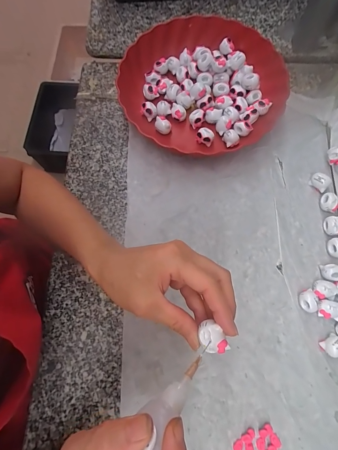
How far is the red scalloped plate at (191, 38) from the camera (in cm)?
40.1
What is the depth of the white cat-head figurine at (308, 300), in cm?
32.2
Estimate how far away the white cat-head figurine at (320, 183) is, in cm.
36.7
